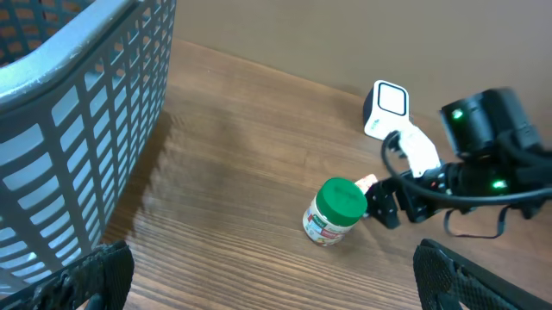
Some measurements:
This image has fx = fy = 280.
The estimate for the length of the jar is 10.1 centimetres.
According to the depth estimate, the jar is 36.2 centimetres from the camera.
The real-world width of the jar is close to 6.2 centimetres.
